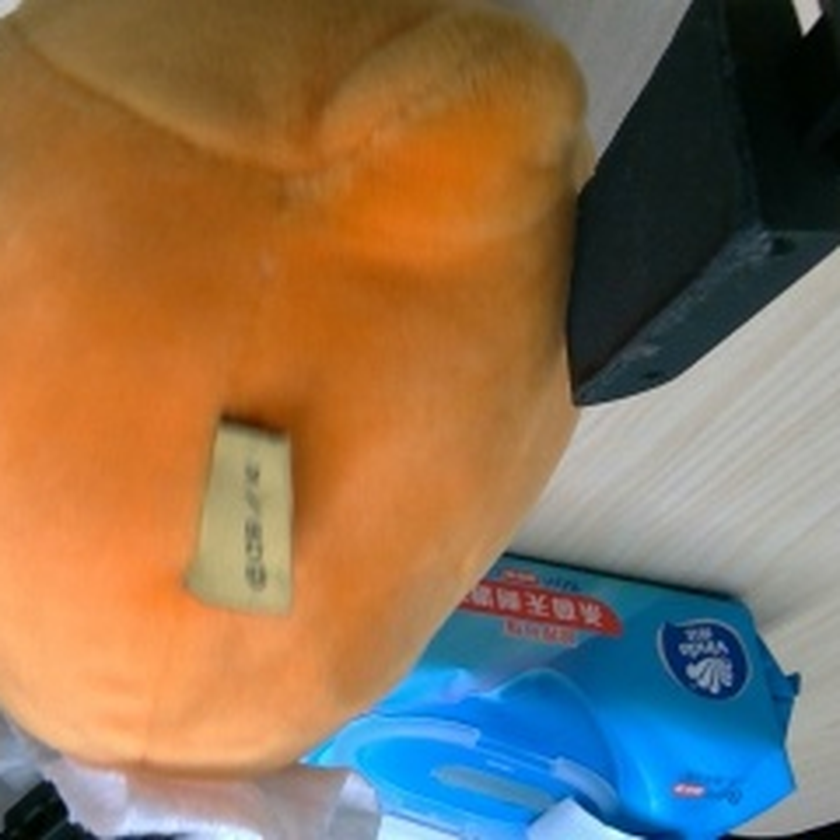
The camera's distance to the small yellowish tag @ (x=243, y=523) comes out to 3 in.
